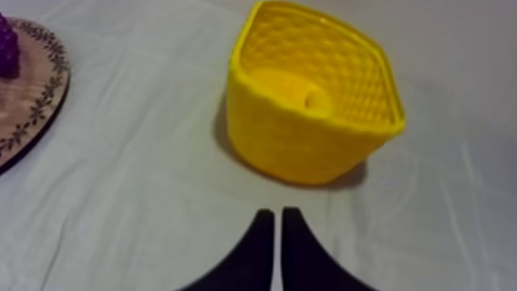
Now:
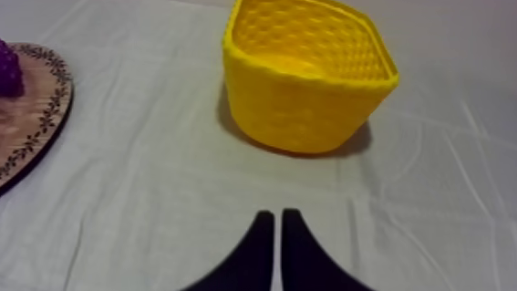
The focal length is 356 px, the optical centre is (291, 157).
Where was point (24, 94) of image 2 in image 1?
[18, 76]
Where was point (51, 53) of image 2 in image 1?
[51, 36]
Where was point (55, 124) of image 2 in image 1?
[45, 117]
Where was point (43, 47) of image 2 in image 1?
[44, 28]
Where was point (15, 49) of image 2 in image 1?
[15, 26]
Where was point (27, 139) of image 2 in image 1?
[16, 128]
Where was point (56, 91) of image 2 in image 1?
[52, 80]
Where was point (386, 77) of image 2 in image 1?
[392, 121]
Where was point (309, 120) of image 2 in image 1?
[307, 154]
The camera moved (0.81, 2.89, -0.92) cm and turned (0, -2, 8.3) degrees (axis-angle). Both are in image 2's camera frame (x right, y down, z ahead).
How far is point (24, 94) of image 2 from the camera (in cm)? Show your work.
Same point in image 1: (18, 76)
Lens distortion: too large to triangulate
Depth ≈ 33.3 cm
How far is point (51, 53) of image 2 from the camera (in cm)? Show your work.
Same point in image 1: (51, 36)
Lens distortion: too large to triangulate
Depth ≈ 38.3 cm
